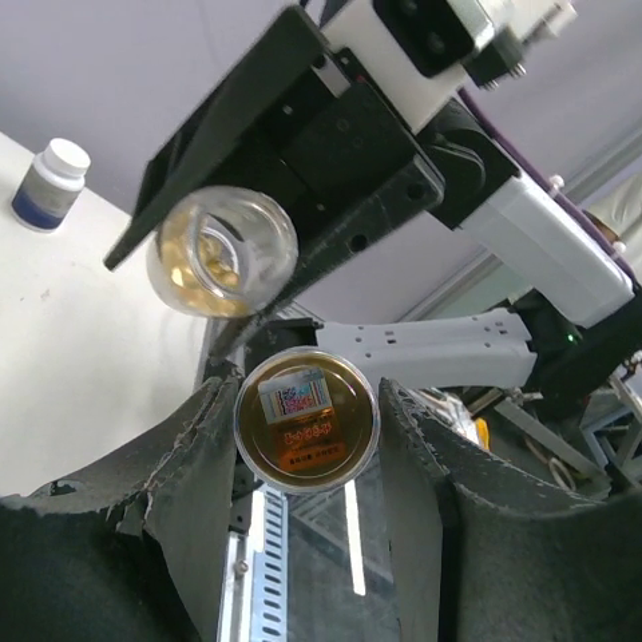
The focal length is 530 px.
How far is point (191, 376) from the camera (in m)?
0.557
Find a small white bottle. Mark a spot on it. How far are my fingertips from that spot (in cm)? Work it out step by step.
Where the fingertips would meet: pixel (308, 389), depth ≈ 14.9 cm
Small white bottle: pixel (54, 183), depth ≈ 49.9 cm
Forward = object depth - fingertip depth = 49.9 - 14.9 = 35.0 cm
Right of the fingertips ≈ -24.3 cm
Down from the fingertips ≈ -15.4 cm
Total distance = sqrt(forward^2 + right^2 + down^2) = sqrt(35.0^2 + (-24.3)^2 + (-15.4)^2) = 45.3 cm
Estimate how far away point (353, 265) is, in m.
0.776
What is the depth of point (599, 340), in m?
0.436
